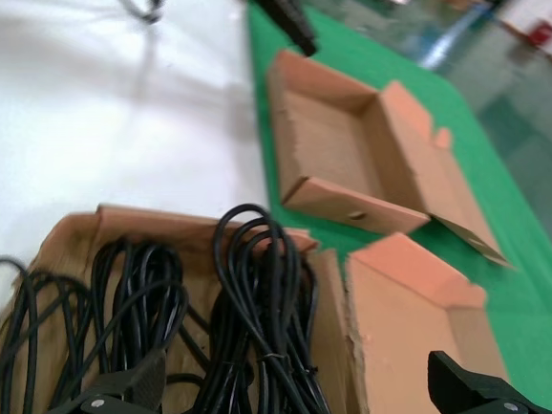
1. What's nearer the camera in this picture, the surface at (291,232) or the surface at (483,69)?
That's the surface at (291,232).
2. The surface at (319,183) is how far from the camera (mm)?
It's about 375 millimeters away.
3. Using depth, how far is the surface at (443,242) from the surface at (342,29) (mm)?
My estimate is 562 millimeters.
4. The surface at (296,225) further away than the surface at (342,29)?
nope
5. what depth is the surface at (190,168) at
Answer in mm.
That's 400 millimeters.
6. distance camera the surface at (443,242)
Answer in mm.
Approximately 513 millimeters.
7. Estimate the distance that separates the surface at (291,232) and the surface at (190,168). Answer in mm.
approx 142 millimeters
8. Estimate the real-world distance between the surface at (483,69) and the surface at (296,225). Answer in mm.
Somewhere around 4683 millimeters.
